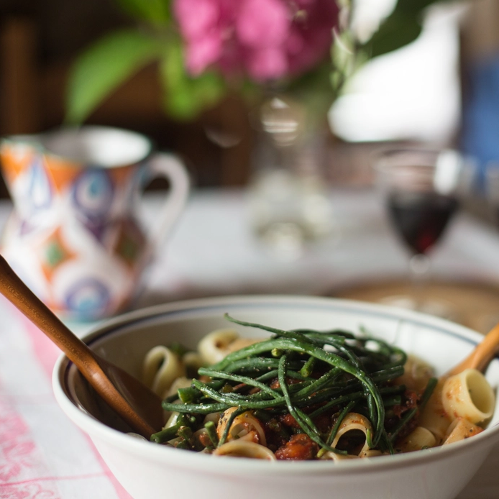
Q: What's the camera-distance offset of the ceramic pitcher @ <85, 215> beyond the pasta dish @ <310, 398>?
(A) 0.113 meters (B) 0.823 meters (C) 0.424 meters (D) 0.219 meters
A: D
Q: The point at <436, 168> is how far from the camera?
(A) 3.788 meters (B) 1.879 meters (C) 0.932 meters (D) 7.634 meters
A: C
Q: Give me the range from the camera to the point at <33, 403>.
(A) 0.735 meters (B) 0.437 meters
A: A
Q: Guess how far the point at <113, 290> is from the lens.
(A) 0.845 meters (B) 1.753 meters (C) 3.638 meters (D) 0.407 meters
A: A
